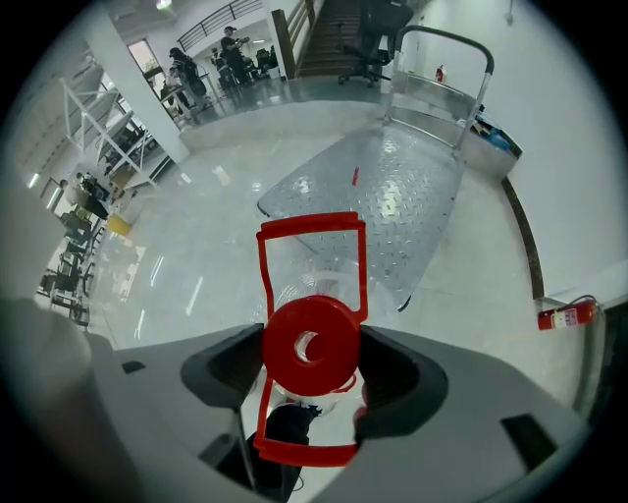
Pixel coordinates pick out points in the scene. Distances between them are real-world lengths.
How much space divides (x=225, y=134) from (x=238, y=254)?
56.78 inches

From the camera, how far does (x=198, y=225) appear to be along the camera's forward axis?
842 mm

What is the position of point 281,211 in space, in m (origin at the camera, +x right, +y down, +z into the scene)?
(-0.124, -0.159, 0.541)

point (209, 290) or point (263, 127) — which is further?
point (263, 127)

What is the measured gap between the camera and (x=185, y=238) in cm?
81.8

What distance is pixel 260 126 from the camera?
106.1 centimetres

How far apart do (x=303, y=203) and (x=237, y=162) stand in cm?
100.0

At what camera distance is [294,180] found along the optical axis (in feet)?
1.942

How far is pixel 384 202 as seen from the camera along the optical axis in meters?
0.491

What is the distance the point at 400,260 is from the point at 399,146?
64.8cm

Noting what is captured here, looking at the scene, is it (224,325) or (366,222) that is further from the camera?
(224,325)

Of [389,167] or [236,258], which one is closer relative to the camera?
[389,167]

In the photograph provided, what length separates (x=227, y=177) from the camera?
1.004 m

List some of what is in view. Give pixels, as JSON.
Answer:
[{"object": "push handle", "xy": [444, 33]}, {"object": "red cap", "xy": [309, 344]}]

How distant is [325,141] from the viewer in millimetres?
1003

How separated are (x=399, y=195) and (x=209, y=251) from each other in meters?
0.977

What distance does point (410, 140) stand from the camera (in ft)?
2.091

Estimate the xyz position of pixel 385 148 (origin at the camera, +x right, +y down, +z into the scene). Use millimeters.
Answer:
(359, -531, 617)
